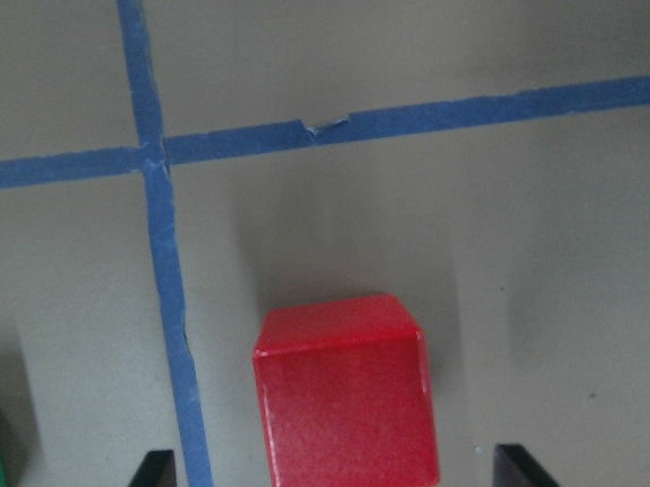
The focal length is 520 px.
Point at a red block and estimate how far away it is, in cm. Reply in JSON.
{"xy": [343, 376], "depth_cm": 14.9}
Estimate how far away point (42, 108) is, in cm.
18.7
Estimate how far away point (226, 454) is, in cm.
20.6
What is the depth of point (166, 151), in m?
0.188
